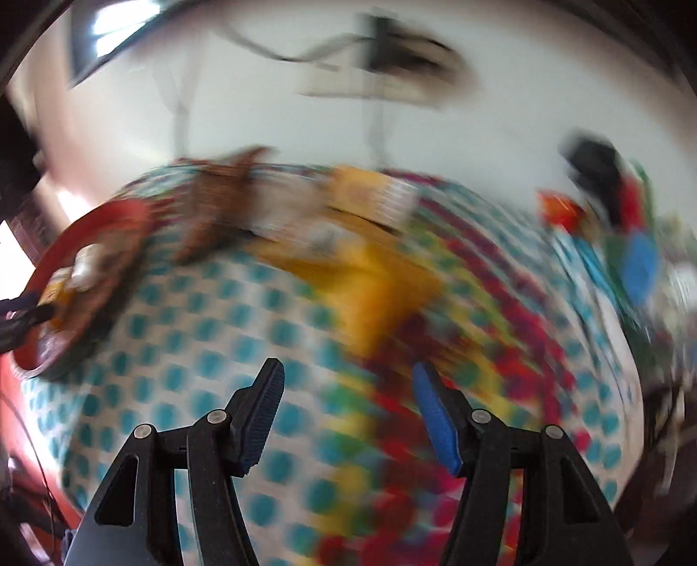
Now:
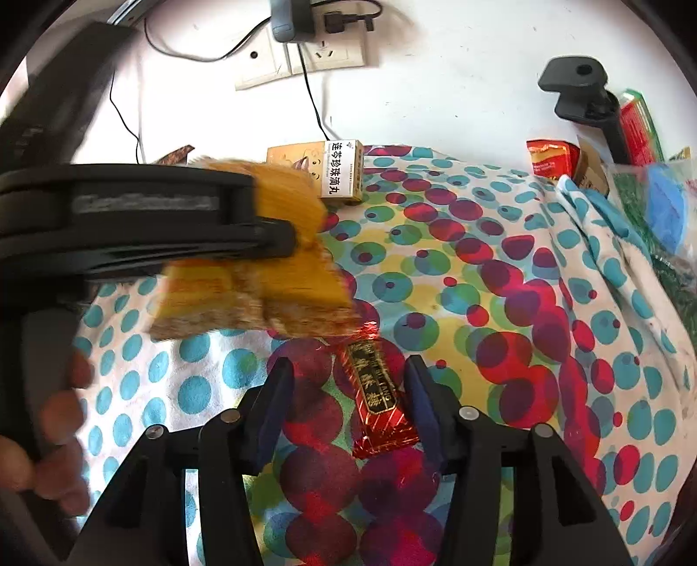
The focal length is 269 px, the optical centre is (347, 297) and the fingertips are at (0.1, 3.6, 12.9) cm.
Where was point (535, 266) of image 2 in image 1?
[531, 301]
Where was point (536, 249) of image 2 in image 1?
[533, 288]
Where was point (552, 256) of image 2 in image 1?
[544, 295]
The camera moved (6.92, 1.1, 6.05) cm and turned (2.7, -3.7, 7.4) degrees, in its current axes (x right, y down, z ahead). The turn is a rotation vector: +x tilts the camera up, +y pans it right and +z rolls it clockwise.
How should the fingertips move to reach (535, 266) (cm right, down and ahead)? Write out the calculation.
Same point in image 1: (531, 301)
Lens distortion: too large to triangulate
Estimated depth ≈ 15.1 cm
Right of the camera ≈ 12.9 cm
Down from the camera ≈ -2.1 cm
From the fingertips = (right, down, depth) − fingertips = (12.9, -2.1, 15.1) − (0.1, 3.6, 12.9) = (12.8, -5.7, 2.2) cm
If I closed now, would that point be between the fingertips? no
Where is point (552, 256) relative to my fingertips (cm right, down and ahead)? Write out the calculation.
Same point in image 1: (544, 295)
Lens distortion: too large to triangulate
Estimated depth ≈ 14.9 cm
Right of the camera ≈ 14.6 cm
Down from the camera ≈ -2.9 cm
From the fingertips = (right, down, depth) − fingertips = (14.6, -2.9, 14.9) − (0.1, 3.6, 12.9) = (14.5, -6.5, 2.0) cm
If I closed now, would that point be between the fingertips? no
